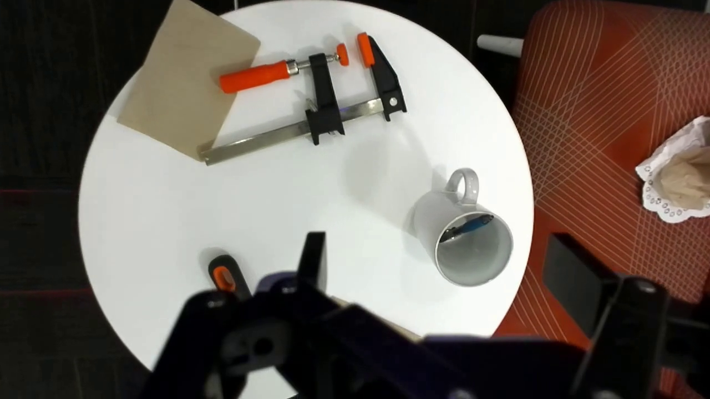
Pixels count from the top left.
the brown napkin at x=177, y=83 range from camera (cm)	47.9
point x=54, y=339 depth estimate (cm)	130.3
point x=523, y=320 observed depth (cm)	96.8
